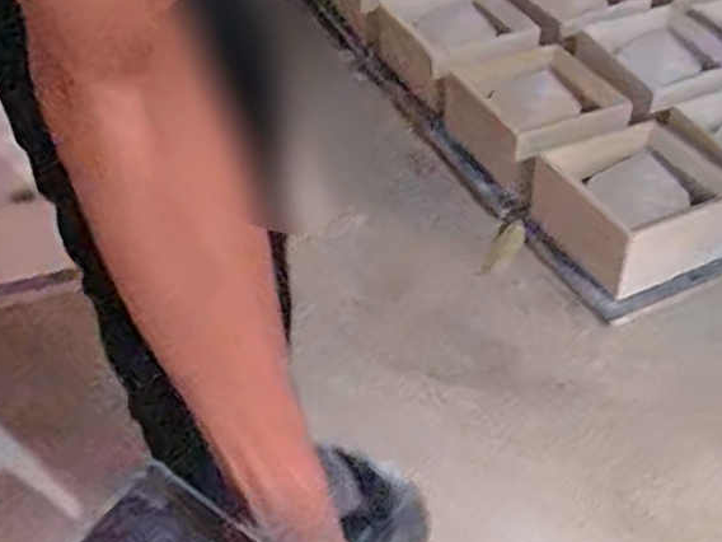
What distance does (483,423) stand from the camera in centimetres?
81.4

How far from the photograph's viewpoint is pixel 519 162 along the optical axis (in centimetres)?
101.2

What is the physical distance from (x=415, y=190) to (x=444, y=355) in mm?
344

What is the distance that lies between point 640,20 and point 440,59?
398 mm

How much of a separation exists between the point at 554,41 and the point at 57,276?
78.4 cm

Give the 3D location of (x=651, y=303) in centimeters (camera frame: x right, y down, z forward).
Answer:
(37.0, 3.9, 89.7)

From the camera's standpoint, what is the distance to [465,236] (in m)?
1.071

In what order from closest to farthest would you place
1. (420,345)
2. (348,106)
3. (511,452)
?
(511,452), (420,345), (348,106)

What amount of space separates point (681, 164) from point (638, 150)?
6.3 centimetres

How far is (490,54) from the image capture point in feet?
3.908

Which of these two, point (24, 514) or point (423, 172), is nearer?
point (24, 514)

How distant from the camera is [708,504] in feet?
2.450

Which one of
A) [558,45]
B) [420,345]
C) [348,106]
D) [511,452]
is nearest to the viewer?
[511,452]

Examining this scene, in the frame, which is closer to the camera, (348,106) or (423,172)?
(423,172)

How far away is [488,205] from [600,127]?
192 millimetres

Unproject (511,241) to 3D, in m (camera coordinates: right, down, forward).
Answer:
(0.209, -0.042, 1.009)

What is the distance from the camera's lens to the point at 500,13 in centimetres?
125.8

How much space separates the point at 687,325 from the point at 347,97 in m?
0.708

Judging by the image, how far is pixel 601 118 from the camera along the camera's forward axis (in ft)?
3.398

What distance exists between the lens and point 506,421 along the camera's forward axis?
806 millimetres

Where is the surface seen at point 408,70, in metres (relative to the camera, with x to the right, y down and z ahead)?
(0.085, -0.322, 1.240)

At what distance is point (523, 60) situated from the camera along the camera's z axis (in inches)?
45.69

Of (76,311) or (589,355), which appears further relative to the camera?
(76,311)
